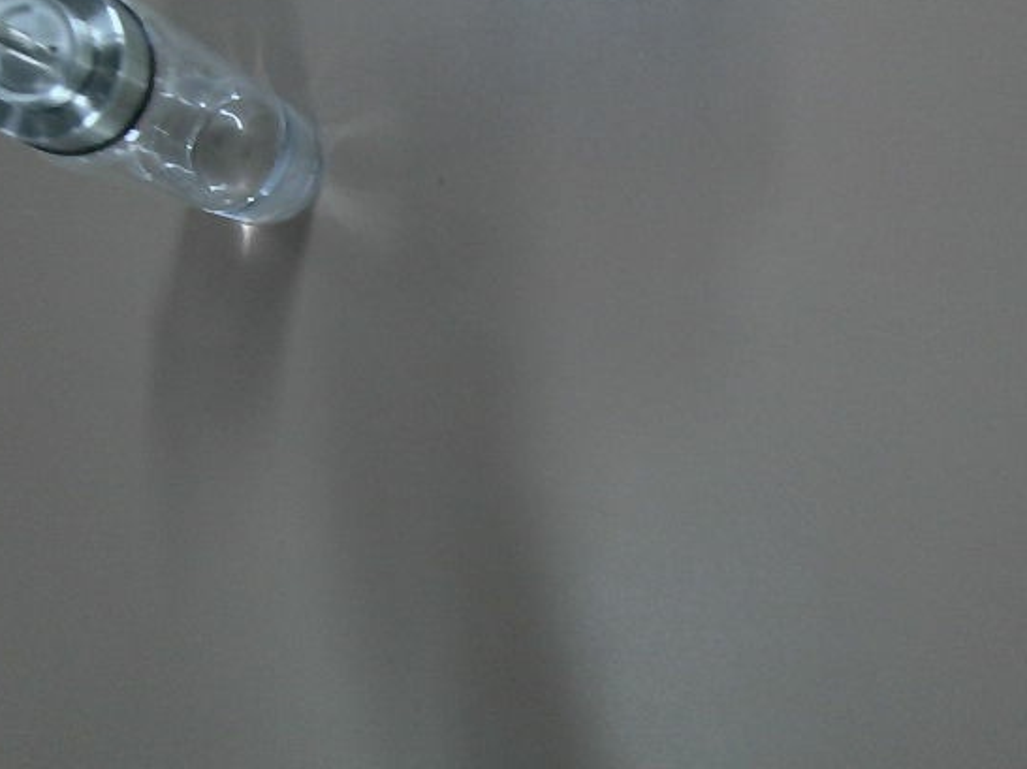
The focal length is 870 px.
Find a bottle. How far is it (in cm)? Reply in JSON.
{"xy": [76, 68], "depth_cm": 25.2}
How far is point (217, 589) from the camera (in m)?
0.416
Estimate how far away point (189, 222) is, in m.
0.419
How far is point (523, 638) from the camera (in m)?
0.408
